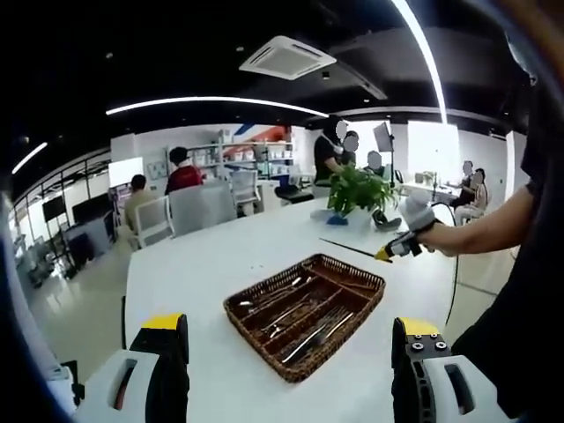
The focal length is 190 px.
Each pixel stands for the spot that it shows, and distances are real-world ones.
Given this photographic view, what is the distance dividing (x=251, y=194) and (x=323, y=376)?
9.808 ft

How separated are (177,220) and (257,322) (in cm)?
99.0

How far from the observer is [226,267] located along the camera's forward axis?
62.9cm

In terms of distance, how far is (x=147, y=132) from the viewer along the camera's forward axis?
2.884m

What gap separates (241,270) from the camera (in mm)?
612

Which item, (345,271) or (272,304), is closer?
(272,304)

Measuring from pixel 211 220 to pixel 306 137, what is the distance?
16.836 feet

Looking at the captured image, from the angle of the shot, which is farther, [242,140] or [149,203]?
[242,140]

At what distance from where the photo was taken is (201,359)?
0.268m

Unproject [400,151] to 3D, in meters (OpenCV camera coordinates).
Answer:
(2.937, -2.046, 4.120)

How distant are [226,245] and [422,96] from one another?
16.365ft

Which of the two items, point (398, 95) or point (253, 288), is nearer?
point (253, 288)

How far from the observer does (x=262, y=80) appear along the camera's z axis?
2650mm

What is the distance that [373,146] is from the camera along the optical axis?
4.440 metres

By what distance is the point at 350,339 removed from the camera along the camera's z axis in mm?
329

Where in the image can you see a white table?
[203,264]

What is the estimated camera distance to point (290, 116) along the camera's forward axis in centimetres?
482.6

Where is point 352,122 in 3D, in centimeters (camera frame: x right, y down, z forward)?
(184.4, -319.3, 487.5)

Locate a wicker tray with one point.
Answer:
(304, 313)
